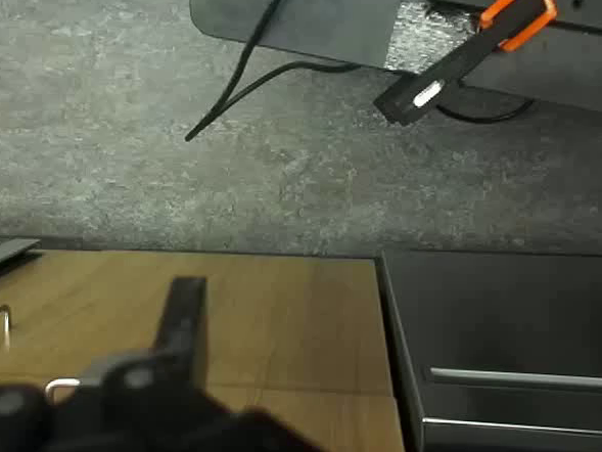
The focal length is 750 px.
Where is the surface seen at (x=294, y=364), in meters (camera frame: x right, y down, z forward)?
(-0.007, 0.135, 0.733)

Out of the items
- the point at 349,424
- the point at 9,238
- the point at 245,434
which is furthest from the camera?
the point at 9,238

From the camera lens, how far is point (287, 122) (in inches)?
51.53

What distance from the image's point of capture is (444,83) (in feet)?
1.404

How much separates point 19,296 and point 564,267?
754mm

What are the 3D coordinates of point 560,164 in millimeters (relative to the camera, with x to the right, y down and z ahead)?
(436, -105, 1290)

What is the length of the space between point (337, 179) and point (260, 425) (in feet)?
4.027

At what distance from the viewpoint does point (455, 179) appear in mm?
1304

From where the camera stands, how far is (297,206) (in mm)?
1332

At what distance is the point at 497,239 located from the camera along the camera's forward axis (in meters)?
1.317

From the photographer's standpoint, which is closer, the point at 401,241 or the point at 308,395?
the point at 308,395

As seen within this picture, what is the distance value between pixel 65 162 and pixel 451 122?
0.693m

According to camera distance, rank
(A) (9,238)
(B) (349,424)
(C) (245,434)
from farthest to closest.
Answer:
(A) (9,238)
(B) (349,424)
(C) (245,434)

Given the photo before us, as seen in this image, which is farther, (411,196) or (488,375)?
(411,196)

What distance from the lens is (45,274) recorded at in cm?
109.0

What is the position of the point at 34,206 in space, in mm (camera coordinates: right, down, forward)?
(-499, -37, 1375)

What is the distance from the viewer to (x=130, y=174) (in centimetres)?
134.8

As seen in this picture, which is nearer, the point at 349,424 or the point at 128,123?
the point at 349,424

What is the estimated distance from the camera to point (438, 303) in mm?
870

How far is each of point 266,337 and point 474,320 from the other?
221 millimetres

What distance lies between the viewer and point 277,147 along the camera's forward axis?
1.317 meters

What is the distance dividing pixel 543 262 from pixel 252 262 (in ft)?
1.434

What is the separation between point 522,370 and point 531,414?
93 millimetres
